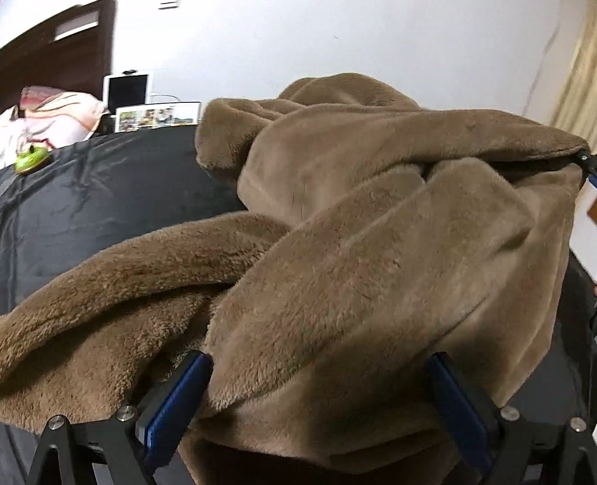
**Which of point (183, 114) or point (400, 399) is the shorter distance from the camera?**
point (400, 399)

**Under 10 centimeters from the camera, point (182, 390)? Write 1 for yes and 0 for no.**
1

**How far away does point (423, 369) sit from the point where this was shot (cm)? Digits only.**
9.0

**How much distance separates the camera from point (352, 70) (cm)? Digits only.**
89.4

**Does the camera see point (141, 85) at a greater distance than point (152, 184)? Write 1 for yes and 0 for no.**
1

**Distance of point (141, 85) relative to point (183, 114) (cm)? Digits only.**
22.1

